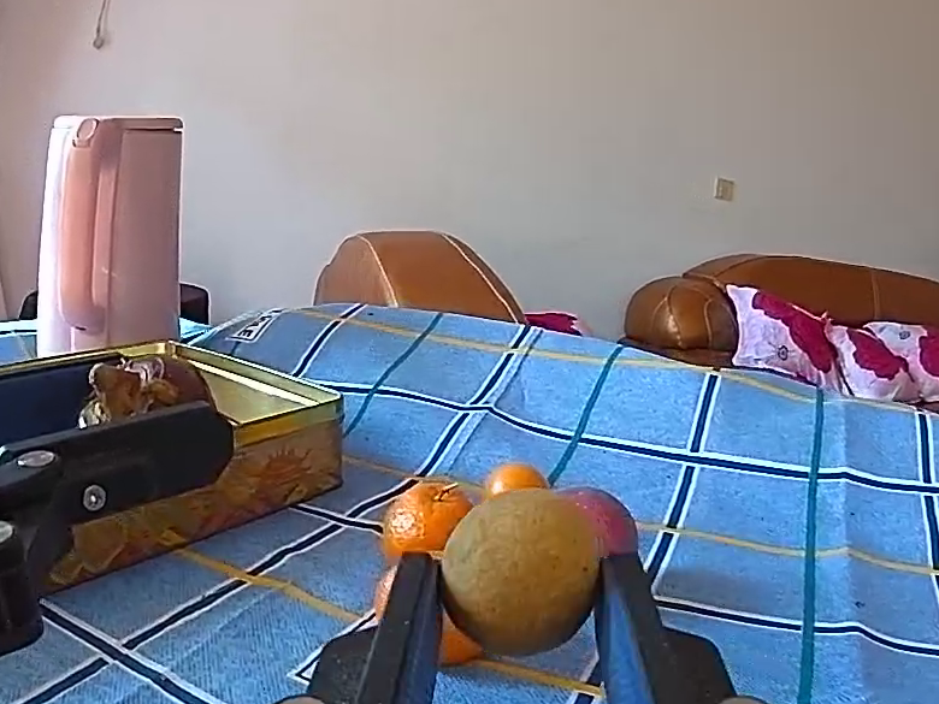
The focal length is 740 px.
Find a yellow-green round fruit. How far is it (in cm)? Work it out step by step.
Pixel: (519, 562)
Opposite edges: (520, 489), (520, 655)
Size in pixels = 655 - 489 = 166 px
Physical size ≈ 2.7 cm
Distance from the camera = focal length * physical size / size in pixels = 740 * 2.7 / 166 = 12.0 cm
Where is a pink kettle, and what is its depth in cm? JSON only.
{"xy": [112, 203], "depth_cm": 50.6}
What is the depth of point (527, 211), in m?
2.763
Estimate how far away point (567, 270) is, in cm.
285.7
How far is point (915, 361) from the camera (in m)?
2.635
